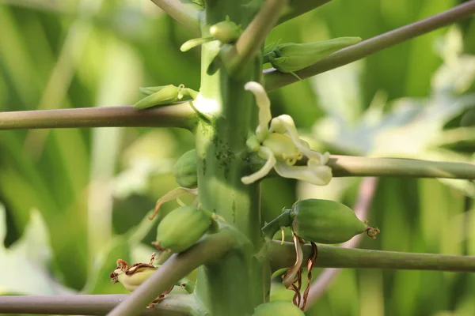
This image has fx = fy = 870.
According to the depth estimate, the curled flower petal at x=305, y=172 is 22 inches from the camera.
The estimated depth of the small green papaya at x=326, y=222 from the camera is 23 inches.
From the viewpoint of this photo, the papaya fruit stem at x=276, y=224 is 24 inches away.
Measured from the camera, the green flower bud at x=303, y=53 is 23 inches away.
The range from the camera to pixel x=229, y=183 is 23 inches.
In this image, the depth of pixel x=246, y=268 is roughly 23 inches.
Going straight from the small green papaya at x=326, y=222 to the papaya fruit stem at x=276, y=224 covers 2 inches.
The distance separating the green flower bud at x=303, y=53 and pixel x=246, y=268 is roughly 6 inches.
